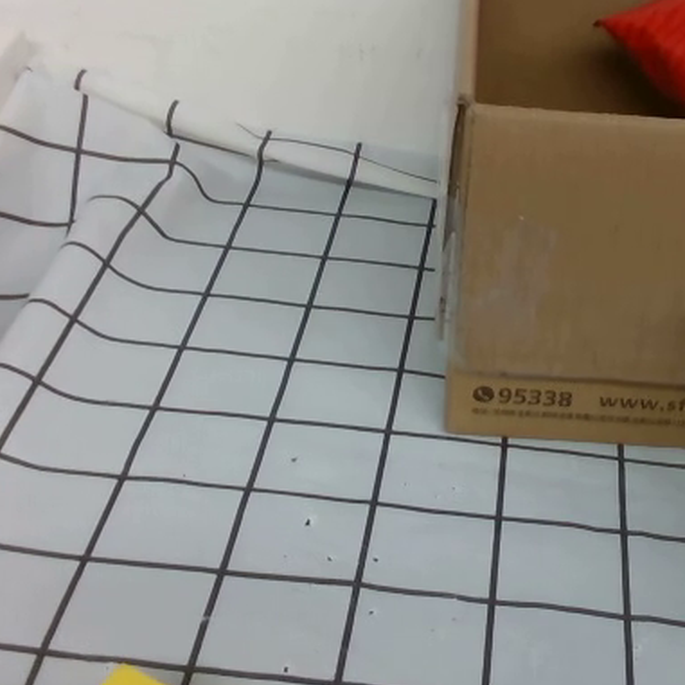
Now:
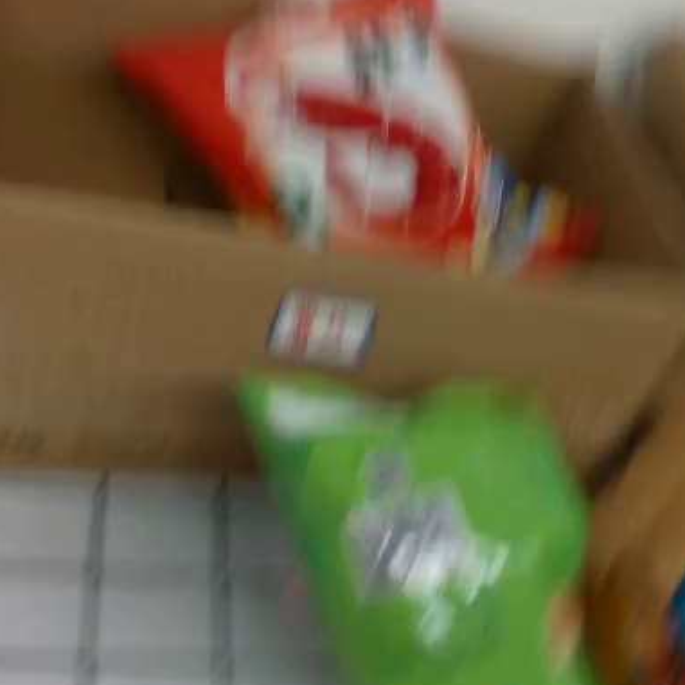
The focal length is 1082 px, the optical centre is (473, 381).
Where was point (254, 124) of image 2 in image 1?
out of view
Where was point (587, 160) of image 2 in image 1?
out of view
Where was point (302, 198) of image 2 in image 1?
out of view
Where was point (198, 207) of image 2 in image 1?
hidden
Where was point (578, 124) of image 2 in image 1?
out of view
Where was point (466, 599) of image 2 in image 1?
out of view
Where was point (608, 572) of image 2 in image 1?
out of view
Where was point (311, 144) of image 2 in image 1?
out of view
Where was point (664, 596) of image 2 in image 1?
out of view
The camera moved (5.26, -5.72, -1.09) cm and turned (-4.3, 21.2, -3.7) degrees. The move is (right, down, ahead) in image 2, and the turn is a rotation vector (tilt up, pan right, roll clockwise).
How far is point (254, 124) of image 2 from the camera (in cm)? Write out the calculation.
Match in image 1: out of view, so can't triangulate
Estimated depth ≈ 50.1 cm
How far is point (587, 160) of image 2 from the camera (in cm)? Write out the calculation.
Match in image 1: out of view, so can't triangulate
Estimated depth ≈ 56.6 cm
